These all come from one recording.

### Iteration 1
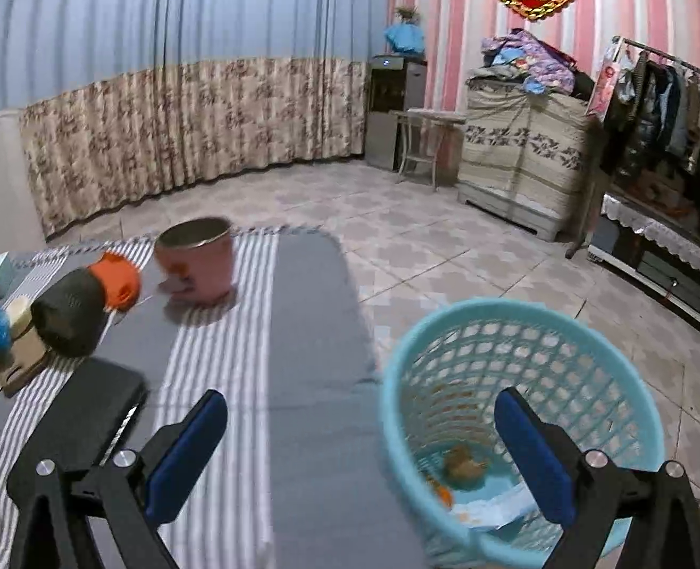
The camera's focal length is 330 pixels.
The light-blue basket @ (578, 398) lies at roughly 26.8 cm from the camera.

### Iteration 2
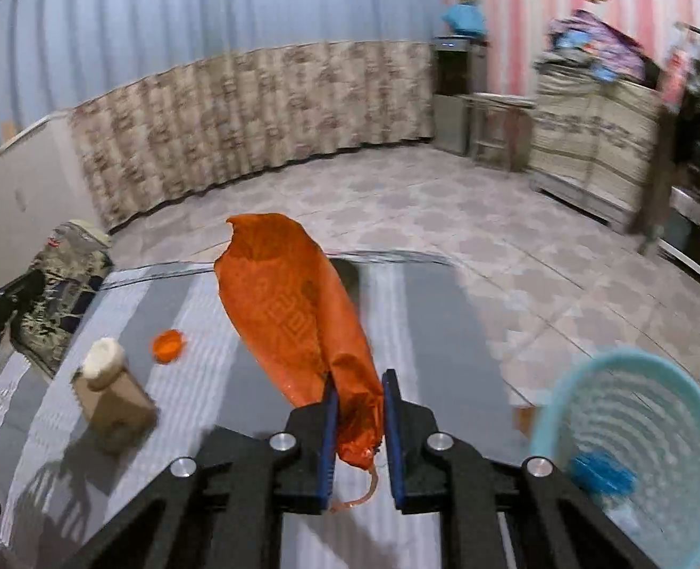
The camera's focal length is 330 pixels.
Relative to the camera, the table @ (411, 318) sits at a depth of 33.4 cm.
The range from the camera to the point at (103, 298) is 40.6 cm.
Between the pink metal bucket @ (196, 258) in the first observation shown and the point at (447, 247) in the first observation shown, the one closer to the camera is the pink metal bucket @ (196, 258) in the first observation shown.
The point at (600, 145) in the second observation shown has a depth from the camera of 126.2 cm.
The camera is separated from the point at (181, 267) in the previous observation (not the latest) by 26.6 cm.
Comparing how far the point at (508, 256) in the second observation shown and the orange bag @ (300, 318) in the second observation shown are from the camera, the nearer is the orange bag @ (300, 318) in the second observation shown.
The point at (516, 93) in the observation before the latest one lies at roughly 143.8 cm from the camera.
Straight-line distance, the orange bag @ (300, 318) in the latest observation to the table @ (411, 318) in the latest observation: 20.6 cm.
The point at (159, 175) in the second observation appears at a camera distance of 188.0 cm.
